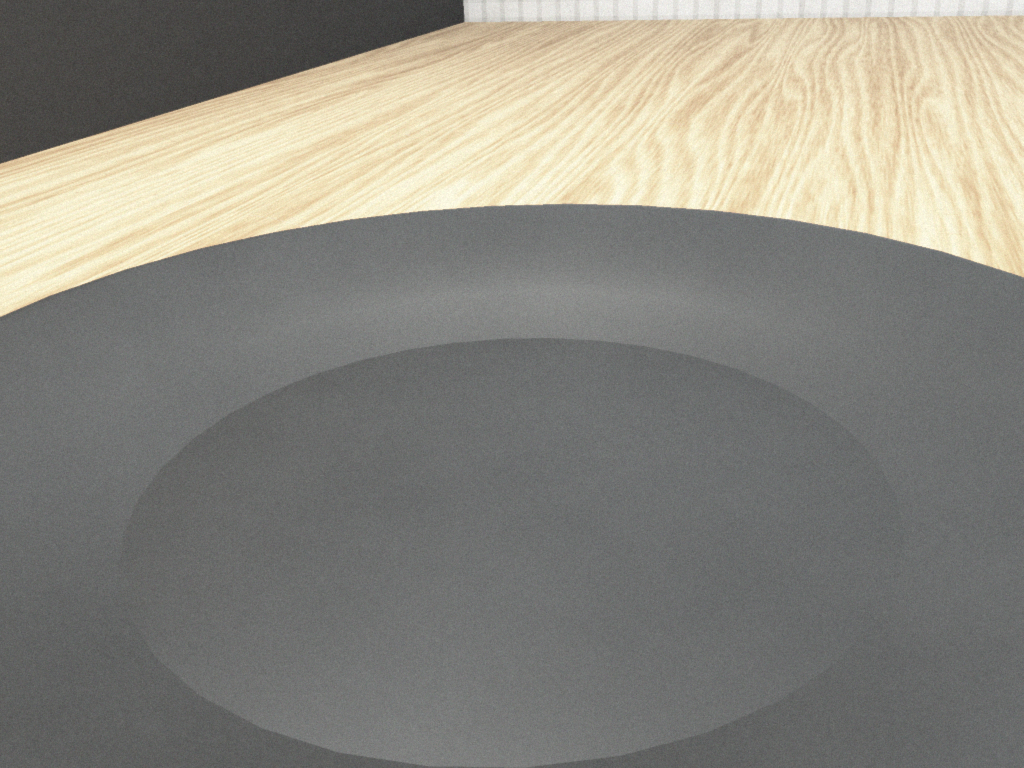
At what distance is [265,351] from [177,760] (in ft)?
0.431

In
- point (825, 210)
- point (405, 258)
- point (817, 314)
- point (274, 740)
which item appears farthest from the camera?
point (825, 210)

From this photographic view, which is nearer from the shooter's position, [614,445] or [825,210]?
[614,445]

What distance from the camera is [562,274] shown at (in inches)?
10.68

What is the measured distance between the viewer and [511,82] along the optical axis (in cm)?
66.9

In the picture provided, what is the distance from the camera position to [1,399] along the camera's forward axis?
202mm

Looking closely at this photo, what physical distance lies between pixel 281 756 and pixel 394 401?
106mm

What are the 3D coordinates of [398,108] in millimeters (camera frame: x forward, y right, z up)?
(595, -68, 165)

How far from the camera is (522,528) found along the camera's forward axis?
0.576ft

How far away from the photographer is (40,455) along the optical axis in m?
0.193

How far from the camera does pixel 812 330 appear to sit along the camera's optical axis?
0.771 feet

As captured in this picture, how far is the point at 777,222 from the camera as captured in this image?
26.6 cm

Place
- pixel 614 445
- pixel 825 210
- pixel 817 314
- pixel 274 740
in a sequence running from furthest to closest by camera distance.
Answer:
pixel 825 210, pixel 817 314, pixel 614 445, pixel 274 740

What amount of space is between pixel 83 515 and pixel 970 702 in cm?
14.7

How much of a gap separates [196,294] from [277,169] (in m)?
0.224

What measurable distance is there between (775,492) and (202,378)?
0.428 feet

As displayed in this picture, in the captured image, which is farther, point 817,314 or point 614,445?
point 817,314

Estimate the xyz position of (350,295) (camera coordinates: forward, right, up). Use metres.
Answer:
(0.264, -0.043, 0.023)

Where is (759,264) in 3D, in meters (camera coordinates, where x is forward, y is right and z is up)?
(0.258, 0.064, 0.031)

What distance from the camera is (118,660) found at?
0.146 meters

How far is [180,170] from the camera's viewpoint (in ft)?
1.531

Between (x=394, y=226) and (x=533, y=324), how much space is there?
0.055 meters
